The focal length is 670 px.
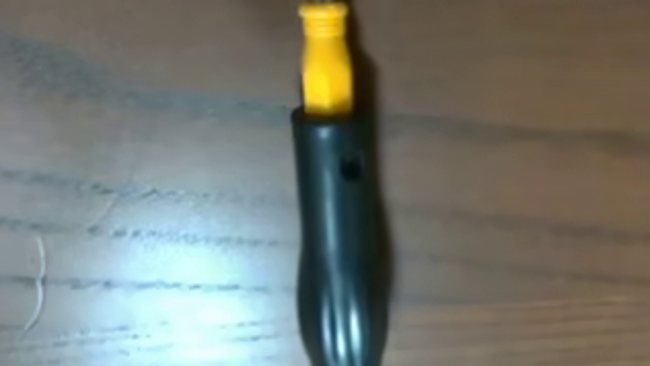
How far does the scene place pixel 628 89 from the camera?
6.36 inches

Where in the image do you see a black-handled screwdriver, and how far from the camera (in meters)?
(336, 266), 0.161 meters

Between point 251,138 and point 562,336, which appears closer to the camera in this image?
point 251,138

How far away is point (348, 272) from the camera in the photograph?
161mm

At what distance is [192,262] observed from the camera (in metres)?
0.181

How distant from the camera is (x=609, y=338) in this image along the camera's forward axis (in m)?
0.191

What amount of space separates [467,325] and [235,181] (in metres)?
0.078

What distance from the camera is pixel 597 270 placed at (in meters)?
0.182

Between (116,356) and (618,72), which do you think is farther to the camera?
(116,356)

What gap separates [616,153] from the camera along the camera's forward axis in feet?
0.551

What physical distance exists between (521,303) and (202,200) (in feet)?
0.305

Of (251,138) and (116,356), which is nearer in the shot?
(251,138)

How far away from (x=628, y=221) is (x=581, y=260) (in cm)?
1.7

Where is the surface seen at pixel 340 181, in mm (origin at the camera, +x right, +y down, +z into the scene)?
(4, 0, 153)

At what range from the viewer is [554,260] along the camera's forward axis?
0.180 metres

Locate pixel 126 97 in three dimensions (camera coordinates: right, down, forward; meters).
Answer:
(-0.046, -0.019, 0.164)

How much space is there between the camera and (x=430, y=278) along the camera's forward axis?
183mm

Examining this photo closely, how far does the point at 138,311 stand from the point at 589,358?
13.3cm
